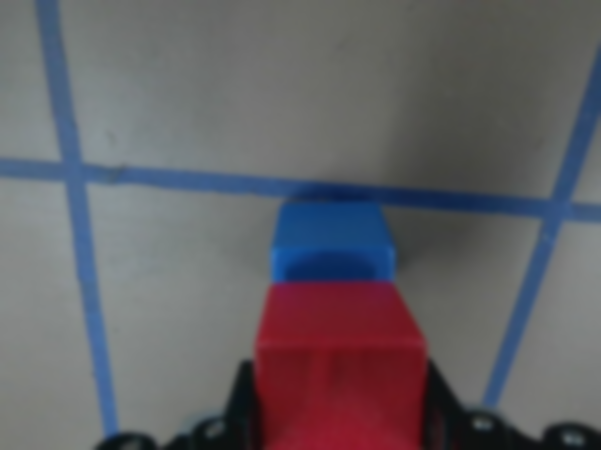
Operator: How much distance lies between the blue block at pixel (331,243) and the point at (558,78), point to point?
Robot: ~12.2 cm
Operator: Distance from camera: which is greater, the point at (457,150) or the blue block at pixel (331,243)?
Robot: the point at (457,150)
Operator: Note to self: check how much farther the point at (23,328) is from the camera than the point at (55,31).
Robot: ~6.7 cm
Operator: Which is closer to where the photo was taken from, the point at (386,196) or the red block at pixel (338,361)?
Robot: the red block at pixel (338,361)
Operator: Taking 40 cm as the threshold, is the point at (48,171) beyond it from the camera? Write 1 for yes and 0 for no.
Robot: 0
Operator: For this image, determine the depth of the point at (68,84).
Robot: ~19.3 cm
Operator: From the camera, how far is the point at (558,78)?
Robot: ~18.7 cm
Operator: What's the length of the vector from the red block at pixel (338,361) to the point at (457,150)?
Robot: ~12.1 cm
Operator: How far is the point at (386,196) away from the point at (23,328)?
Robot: ~21.8 cm
